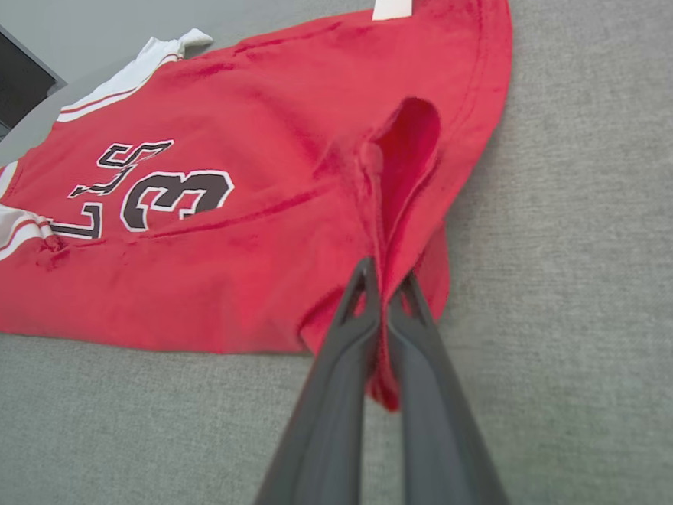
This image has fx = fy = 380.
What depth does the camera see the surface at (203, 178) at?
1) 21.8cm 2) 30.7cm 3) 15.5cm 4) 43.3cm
1
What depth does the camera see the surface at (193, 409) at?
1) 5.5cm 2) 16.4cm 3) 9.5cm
2
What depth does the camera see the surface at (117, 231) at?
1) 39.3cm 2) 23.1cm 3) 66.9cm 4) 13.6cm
2
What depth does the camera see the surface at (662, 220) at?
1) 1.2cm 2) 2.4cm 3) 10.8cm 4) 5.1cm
3
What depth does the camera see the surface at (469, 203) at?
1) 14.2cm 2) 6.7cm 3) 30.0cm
1
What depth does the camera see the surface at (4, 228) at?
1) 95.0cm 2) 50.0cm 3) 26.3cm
3
